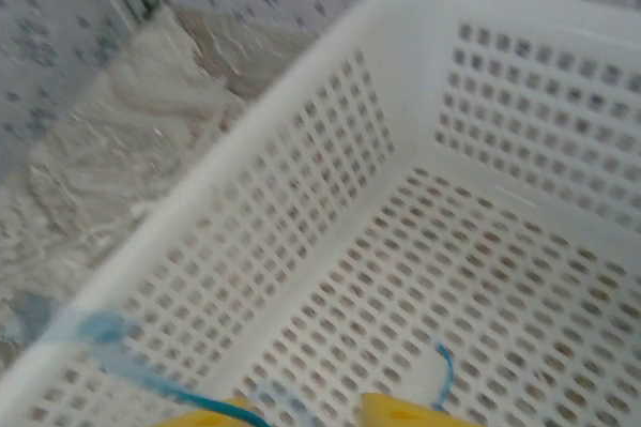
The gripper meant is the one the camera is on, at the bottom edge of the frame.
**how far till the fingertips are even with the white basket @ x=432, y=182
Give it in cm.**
20.6

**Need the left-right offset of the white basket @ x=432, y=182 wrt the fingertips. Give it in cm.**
8.9 to the right

